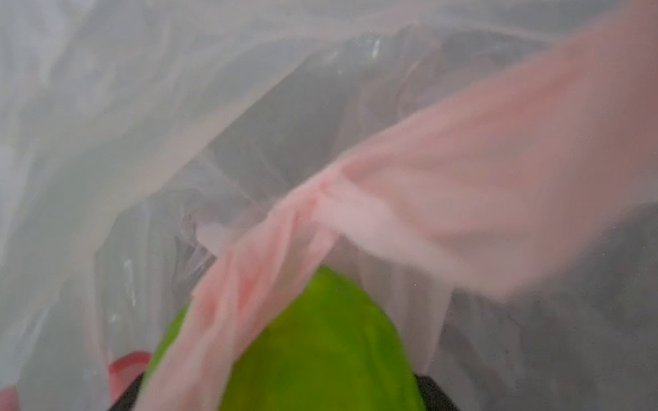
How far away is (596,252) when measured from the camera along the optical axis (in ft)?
0.36

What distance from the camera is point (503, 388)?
11.1 cm

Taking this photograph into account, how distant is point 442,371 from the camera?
4.57 inches

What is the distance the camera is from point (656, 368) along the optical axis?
0.10 metres

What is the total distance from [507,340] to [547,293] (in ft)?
0.06

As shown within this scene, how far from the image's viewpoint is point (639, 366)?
0.344 feet

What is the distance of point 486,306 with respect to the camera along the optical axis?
0.12 metres

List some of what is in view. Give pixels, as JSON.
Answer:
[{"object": "soft bag strip", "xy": [240, 336]}]

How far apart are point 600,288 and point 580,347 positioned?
1.6cm

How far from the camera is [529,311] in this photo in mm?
112

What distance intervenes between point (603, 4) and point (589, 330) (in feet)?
0.28

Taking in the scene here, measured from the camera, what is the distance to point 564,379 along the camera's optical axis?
10.8 cm

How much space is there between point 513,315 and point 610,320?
0.073 feet

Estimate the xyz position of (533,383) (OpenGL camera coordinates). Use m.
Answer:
(0.055, -0.045, -0.110)

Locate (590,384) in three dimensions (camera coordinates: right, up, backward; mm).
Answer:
(67, -43, -107)
